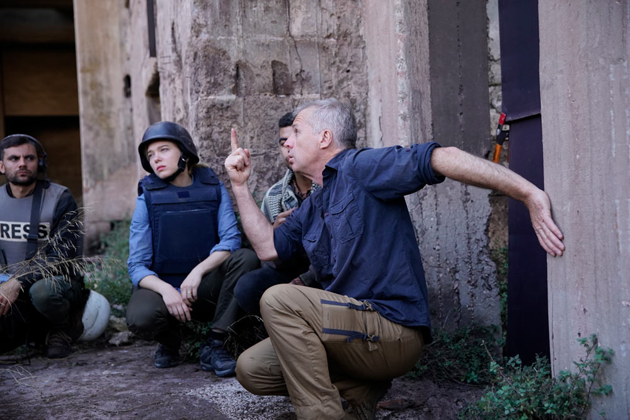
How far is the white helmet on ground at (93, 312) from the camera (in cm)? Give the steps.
Edge pixels: (100, 293), (86, 341)
Physical span ≈ 35.7 cm
Apparent span = √((100 − 86)² + (341 − 293)²) = 50 px
Focal length ≈ 610 px
Depth = focal length × physical span / apparent span = 610 × 35.7 / 50 = 435.5 cm
